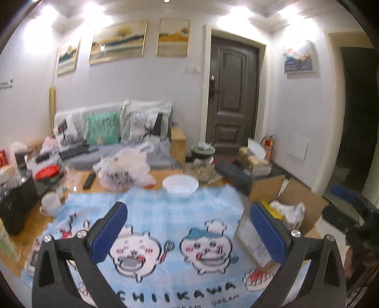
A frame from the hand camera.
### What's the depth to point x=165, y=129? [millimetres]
Point x=165, y=129 sits about 1655 millimetres away.

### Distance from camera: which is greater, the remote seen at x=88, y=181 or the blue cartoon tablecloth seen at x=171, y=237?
It would be the remote.

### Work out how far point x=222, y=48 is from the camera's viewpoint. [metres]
It's about 1.684 metres away.

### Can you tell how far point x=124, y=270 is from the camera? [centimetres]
It's 24.3 centimetres away.

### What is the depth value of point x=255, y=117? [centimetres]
I'd say 218.3 centimetres.

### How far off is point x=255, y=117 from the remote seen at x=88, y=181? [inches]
The distance is about 94.6 inches.

